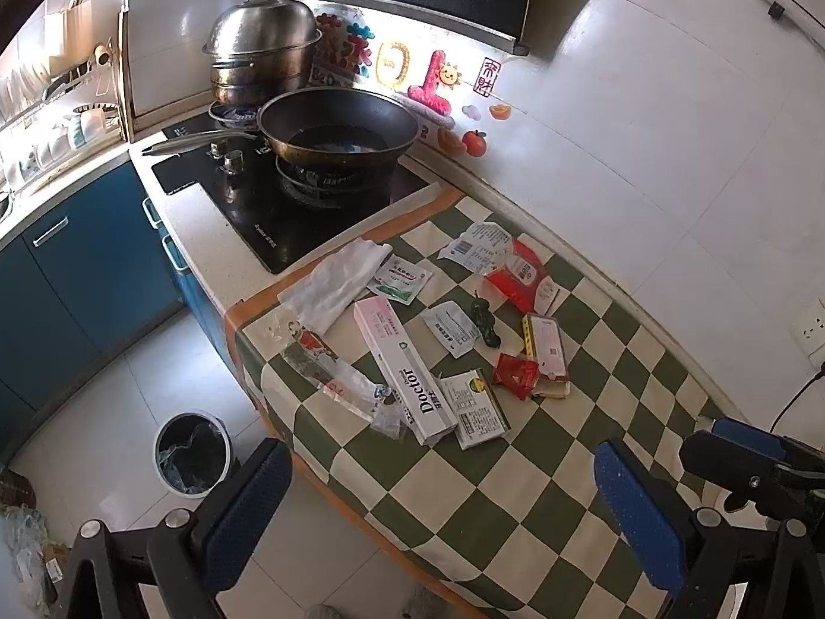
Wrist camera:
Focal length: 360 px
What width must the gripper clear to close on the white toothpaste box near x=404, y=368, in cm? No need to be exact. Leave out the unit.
5
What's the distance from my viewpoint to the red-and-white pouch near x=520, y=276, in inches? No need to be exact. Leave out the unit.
25
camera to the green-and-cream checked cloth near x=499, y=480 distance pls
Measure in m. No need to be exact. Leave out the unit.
0.44
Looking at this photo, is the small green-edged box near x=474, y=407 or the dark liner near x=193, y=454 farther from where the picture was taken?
dark liner
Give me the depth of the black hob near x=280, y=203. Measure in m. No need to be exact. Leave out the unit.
0.60
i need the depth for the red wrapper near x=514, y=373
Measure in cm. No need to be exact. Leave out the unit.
52
